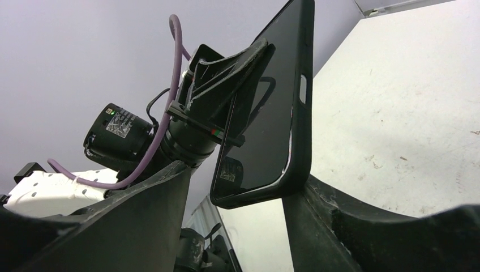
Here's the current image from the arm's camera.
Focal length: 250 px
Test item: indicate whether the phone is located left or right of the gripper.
Right
